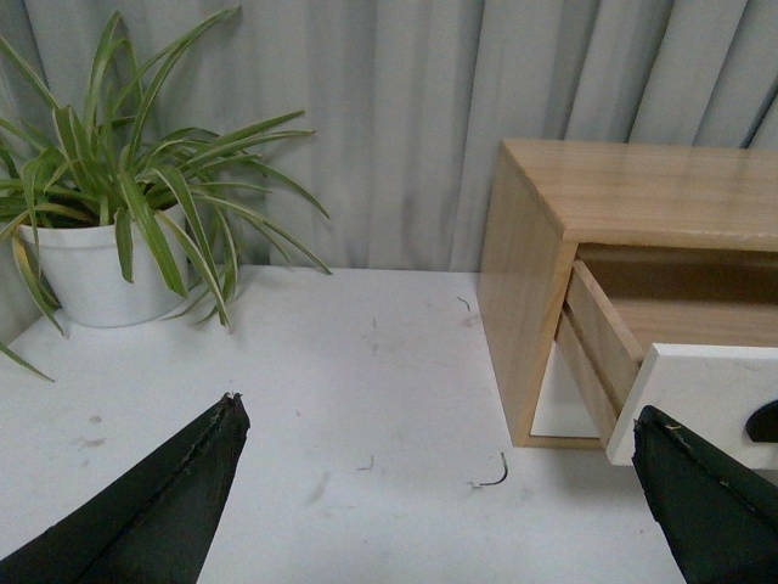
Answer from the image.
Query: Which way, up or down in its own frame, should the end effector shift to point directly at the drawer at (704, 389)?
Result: The gripper should go down.
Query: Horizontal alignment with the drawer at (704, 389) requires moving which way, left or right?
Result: From what I can see, right.
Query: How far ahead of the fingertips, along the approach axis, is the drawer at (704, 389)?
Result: Around 10.1 cm to go.
